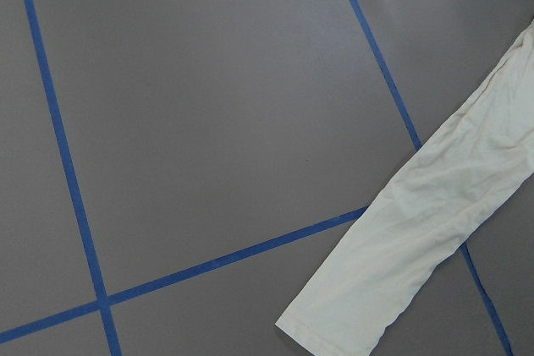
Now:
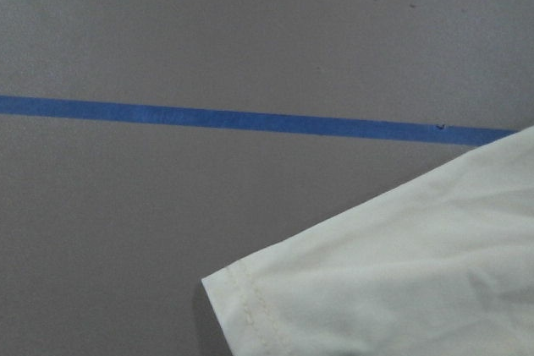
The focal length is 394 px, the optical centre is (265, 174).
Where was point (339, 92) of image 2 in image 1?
[292, 217]
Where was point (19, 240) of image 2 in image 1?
[195, 339]
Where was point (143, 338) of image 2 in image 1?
[261, 352]
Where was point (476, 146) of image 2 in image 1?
[353, 220]
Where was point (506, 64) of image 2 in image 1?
[354, 174]
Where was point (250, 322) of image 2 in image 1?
[297, 329]
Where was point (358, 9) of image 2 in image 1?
[284, 170]
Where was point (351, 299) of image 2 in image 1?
[328, 306]
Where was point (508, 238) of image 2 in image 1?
[374, 257]
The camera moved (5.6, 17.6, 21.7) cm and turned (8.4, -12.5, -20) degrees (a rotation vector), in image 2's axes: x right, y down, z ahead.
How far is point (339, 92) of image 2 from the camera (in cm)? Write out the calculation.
In image 1: (292, 217)
Lens distortion: small
Without the rotation = (292, 217) rotated by (-8.4, 12.5, 20) degrees = (353, 301)
Shift in y = 301 - 92 = 209 px
Pixels from centre = 301 - 174 = 127 px
Depth = (focal length * move down - pixels from centre * move ahead) / shift = (394 * 17.6 - 127 * 21.7) / 209 = (6934.4 - 2755.9) / 209 = 4178.5 / 209 = 20.0 cm
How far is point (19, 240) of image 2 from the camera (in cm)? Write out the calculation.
In image 1: (195, 339)
Lens distortion: small
Without the rotation = (195, 339) rotated by (-8.4, 12.5, 20) degrees = (214, 383)
Shift in x = 214 - 19 = 195 px
Pixels from centre = 214 - 265 = -51 px
Depth = (focal length * move right - pixels from centre * move ahead) / shift = (394 * 5.6 - (-51) * 21.7) / 195 = (2206.4 - (-1106.7)) / 195 = 3313.1 / 195 = 17.0 cm
